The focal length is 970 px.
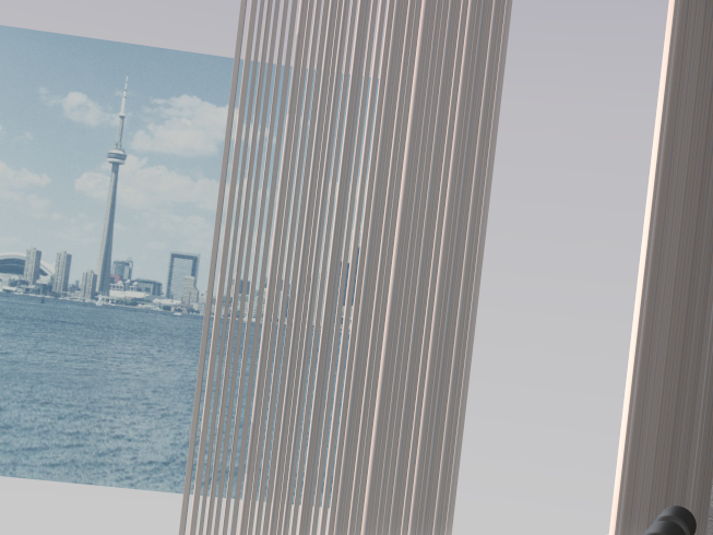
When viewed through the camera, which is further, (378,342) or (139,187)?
(139,187)

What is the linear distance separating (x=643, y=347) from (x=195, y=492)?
6.99 feet

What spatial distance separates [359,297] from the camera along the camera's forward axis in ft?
10.6

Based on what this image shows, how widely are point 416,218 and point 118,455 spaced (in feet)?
99.1

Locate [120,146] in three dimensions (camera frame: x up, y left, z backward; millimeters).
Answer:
(3990, 7833, -32358)

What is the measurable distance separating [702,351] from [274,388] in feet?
7.38

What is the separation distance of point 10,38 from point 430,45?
31.8 m

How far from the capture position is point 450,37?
345 cm

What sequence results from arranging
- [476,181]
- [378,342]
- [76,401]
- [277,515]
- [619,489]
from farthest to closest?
[76,401] > [619,489] > [476,181] > [378,342] > [277,515]

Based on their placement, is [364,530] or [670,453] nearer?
[364,530]

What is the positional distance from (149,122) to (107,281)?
5.44 m

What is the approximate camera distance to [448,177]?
3454 mm

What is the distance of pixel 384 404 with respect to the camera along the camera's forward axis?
330 centimetres

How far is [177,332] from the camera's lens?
32.2m

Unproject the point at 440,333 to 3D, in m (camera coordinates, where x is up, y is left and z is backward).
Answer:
(-0.24, -0.30, -3.46)

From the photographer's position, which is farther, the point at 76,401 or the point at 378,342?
the point at 76,401

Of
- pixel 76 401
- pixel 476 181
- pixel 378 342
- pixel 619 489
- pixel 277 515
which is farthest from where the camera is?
pixel 76 401

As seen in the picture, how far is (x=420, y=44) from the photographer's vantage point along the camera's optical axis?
340 centimetres

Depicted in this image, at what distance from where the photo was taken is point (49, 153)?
32.1 metres

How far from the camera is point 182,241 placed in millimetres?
32380

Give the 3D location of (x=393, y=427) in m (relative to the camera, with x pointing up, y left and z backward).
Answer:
(-0.55, -0.13, -3.32)

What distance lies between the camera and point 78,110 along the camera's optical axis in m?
32.3

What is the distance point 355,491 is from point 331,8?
160 cm
